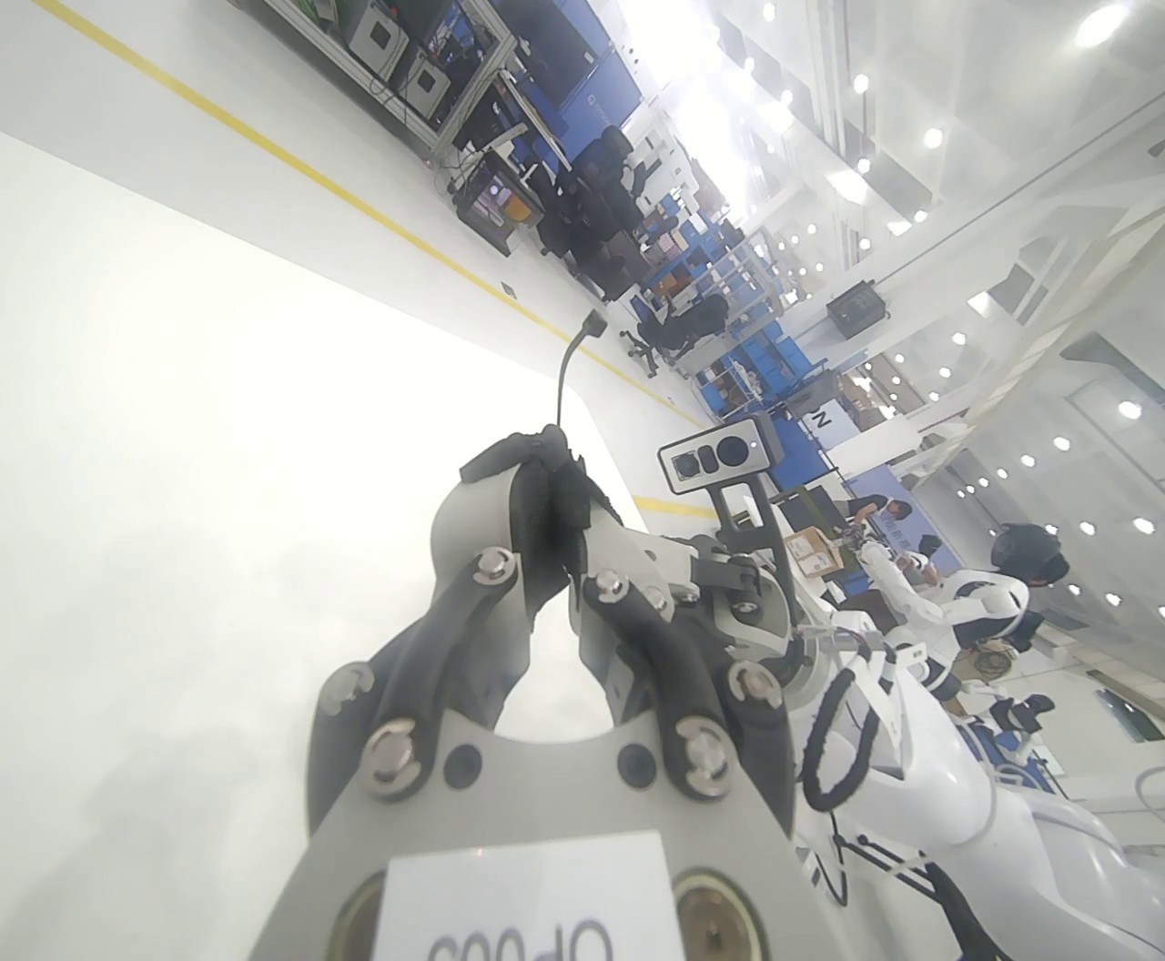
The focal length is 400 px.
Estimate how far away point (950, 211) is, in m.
5.435
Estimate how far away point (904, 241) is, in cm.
574.5
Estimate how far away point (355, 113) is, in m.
2.497
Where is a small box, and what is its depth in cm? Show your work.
Pixel: (815, 555)
Endpoints: (803, 530), (824, 575)
Size in the image = √((824 − 803)² + (575 − 530)²) = 50 px
Physical size ≈ 27.1 cm
Distance from the camera = focal length × physical size ÷ size in the image = 400 × 27.1 ÷ 50 = 216.8 cm
